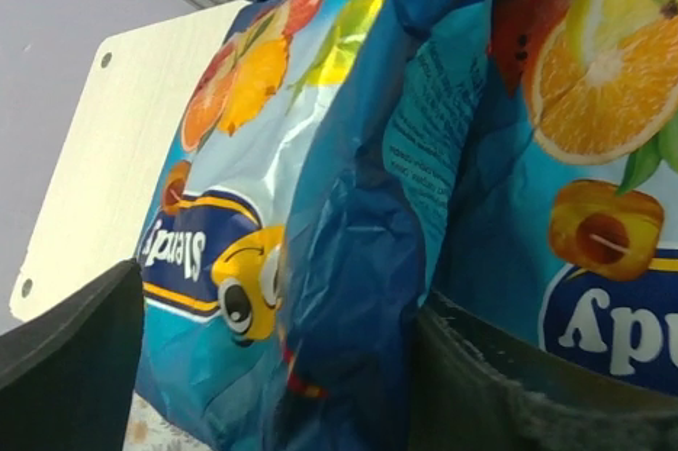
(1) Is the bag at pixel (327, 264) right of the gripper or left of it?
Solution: right
